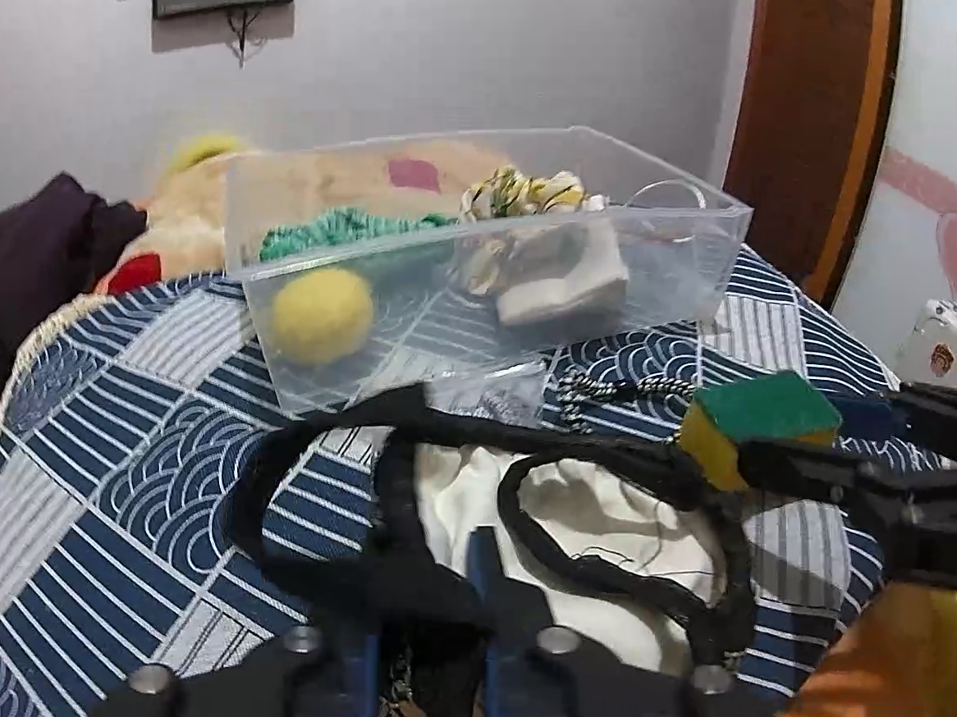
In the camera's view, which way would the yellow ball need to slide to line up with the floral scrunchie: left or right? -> right
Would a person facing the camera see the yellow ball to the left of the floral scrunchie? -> no
